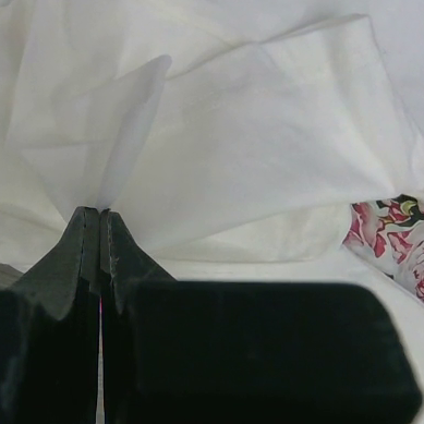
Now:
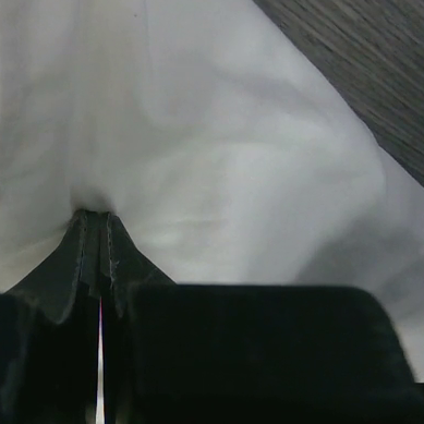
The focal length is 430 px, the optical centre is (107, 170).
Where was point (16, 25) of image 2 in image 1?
out of view
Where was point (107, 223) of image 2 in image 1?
on the gripper
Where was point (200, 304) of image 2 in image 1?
on the gripper
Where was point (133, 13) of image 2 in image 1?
out of view
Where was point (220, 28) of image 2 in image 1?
out of view
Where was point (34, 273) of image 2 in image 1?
on the gripper
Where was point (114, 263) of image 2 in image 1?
on the gripper
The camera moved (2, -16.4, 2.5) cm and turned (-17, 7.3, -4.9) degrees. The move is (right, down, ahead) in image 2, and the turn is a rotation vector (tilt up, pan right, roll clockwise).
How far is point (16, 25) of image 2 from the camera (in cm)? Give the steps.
Same point in image 1: out of view, so can't triangulate
Depth by eye ≈ 11.9 cm
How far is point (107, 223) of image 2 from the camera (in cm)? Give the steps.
Same point in image 1: it moves with the camera, so can't triangulate
Depth by eye ≈ 12.9 cm
